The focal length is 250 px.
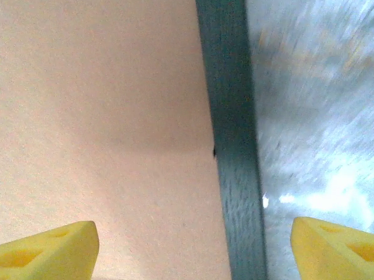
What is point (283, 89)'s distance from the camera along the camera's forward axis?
116 mm

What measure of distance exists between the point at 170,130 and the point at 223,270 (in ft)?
0.319

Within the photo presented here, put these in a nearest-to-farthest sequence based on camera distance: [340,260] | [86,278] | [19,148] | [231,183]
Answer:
[340,260]
[86,278]
[231,183]
[19,148]

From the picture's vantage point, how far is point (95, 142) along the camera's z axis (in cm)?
15.1

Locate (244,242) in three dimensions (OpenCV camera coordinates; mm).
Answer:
(32, 56, 134)

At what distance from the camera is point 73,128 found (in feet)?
0.500

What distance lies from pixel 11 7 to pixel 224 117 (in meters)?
0.134

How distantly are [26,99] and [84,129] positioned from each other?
0.141 feet

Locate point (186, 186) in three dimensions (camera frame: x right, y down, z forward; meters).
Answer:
(0.000, 0.027, 0.144)

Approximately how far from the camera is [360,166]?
11.8 cm

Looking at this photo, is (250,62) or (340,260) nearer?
(340,260)

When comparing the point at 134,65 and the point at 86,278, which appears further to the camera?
the point at 134,65

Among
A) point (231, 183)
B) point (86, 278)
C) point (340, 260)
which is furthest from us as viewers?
point (231, 183)

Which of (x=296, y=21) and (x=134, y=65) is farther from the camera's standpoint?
(x=134, y=65)

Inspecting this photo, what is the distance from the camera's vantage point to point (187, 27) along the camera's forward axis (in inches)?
4.61

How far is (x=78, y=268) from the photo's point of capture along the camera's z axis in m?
0.081

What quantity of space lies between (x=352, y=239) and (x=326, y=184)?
5.9cm

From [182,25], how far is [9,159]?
0.496ft

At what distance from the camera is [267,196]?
0.443 feet

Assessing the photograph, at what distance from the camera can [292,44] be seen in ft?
0.359

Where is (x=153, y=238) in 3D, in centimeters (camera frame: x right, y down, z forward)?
(-2.2, 6.5, 16.3)

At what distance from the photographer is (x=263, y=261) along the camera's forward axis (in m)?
0.134

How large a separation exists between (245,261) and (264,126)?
7.6cm
